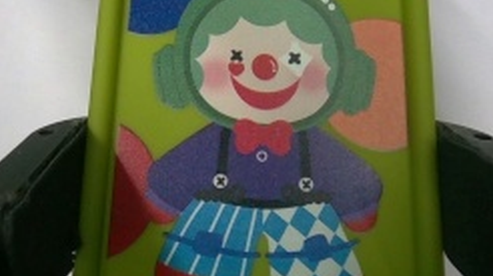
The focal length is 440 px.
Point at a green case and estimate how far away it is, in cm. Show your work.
Location: (261, 223)
Endpoints: (91, 110), (431, 110)
Size in the image = 431 − 91 = 340 px
Actual size ≈ 6.5 cm
Distance from the camera = focal length × actual size ÷ size in the image = 440 × 6.5 ÷ 340 = 8.4 cm
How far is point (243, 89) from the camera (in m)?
0.084
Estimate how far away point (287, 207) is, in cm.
8.0
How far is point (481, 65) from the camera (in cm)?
16.0
